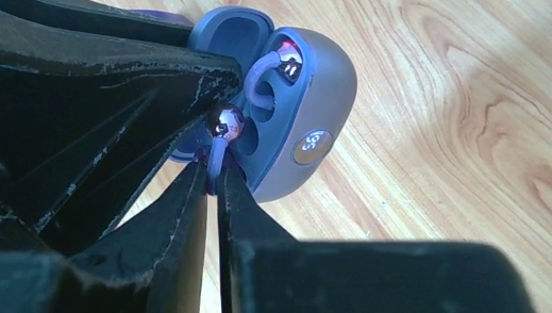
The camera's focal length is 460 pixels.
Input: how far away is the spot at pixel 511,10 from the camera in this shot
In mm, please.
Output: Close to 248 mm.
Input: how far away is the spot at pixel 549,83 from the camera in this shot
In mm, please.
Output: Close to 242 mm.
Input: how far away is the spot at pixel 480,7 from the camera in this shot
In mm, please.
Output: Close to 256 mm.
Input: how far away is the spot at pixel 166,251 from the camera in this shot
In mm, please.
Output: Close to 78 mm.
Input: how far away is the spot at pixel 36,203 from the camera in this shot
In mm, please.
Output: Close to 103 mm.
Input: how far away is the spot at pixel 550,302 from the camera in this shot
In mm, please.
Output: Close to 252 mm.
